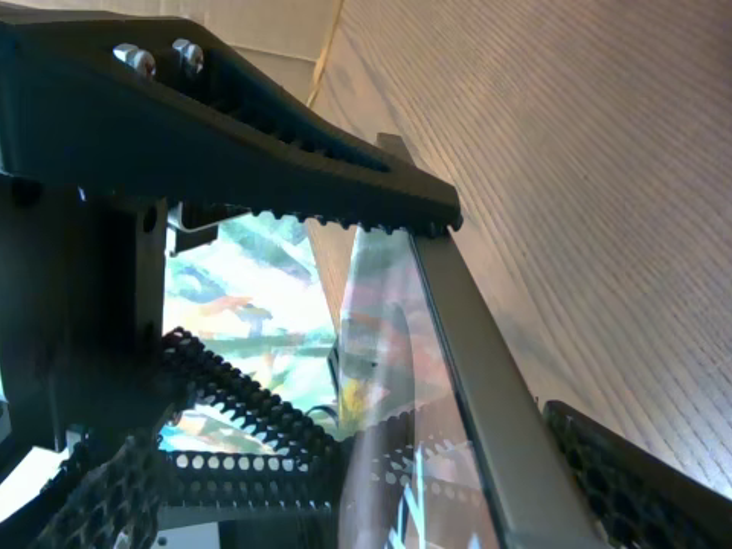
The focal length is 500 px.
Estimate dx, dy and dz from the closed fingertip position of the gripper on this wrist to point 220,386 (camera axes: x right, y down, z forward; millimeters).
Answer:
(-37, 0, 52)

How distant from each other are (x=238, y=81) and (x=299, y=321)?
0.988 metres

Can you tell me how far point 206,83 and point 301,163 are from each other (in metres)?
0.038

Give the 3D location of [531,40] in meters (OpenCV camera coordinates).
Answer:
(0.102, -0.146, 0.315)

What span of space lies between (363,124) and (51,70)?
50.6 centimetres

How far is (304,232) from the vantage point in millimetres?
906

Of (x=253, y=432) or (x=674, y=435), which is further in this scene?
(x=674, y=435)

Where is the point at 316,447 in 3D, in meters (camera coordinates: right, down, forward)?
(-0.014, 0.048, 0.137)

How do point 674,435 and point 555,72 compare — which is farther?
point 555,72

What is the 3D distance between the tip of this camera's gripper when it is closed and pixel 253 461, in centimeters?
4.1

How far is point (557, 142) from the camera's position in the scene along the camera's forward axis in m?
0.291

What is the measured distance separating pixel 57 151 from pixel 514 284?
290 mm

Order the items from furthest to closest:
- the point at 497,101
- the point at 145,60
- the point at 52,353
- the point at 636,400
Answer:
the point at 497,101 → the point at 636,400 → the point at 52,353 → the point at 145,60

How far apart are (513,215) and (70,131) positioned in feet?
0.960

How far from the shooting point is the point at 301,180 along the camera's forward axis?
0.250 ft

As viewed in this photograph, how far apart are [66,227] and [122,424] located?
63 mm

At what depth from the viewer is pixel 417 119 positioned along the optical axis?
439 millimetres

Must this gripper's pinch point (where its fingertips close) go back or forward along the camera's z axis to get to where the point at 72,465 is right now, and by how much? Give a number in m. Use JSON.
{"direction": "forward", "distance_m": 0.022}

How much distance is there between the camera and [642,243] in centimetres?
24.1

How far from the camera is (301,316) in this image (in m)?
1.062

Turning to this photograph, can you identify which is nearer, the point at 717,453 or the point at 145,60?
the point at 145,60

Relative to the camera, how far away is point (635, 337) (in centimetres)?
24.3

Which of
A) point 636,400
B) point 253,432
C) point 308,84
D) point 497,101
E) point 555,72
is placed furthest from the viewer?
point 308,84

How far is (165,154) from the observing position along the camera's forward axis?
0.068m

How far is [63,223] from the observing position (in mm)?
92

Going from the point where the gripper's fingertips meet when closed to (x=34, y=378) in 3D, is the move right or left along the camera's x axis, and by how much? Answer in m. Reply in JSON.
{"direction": "left", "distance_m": 0.060}

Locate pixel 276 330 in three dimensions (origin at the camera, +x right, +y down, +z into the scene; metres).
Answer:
(-0.196, 0.121, 1.070)
